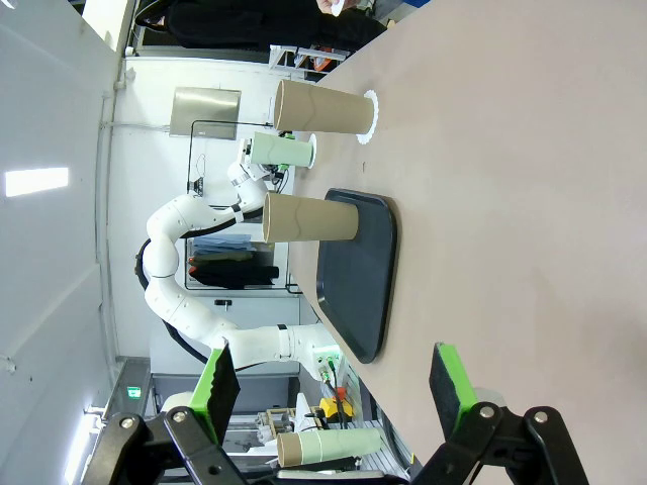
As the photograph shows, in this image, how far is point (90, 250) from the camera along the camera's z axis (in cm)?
338.7

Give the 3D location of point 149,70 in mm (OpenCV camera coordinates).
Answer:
(-2041, -2125, 3519)

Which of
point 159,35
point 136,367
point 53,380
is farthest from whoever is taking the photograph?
point 136,367

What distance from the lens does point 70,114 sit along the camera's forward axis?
242.2 cm

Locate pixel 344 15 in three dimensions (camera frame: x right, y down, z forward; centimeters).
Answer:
(12.1, -156.9, 205.5)

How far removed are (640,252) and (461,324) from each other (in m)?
0.208

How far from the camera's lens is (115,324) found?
13.388ft

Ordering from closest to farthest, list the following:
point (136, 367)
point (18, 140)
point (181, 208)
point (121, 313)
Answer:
point (181, 208) → point (18, 140) → point (121, 313) → point (136, 367)

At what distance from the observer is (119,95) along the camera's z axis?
3477 millimetres

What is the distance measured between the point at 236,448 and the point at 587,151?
422.6 cm

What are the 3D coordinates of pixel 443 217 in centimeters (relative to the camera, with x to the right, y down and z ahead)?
(13.1, -4.1, 39.5)

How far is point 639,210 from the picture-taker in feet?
0.563

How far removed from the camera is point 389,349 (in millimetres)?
506

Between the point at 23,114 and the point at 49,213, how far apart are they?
2.999ft

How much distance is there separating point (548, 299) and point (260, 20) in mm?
2232

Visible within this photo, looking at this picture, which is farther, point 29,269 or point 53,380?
point 53,380

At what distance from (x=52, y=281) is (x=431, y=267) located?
3.176 metres

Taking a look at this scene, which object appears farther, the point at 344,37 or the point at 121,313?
the point at 121,313

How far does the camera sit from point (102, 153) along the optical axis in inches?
132.77

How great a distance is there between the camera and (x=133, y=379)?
172.14 inches

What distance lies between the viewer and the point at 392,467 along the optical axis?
0.739m

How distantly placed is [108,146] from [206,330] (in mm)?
3524
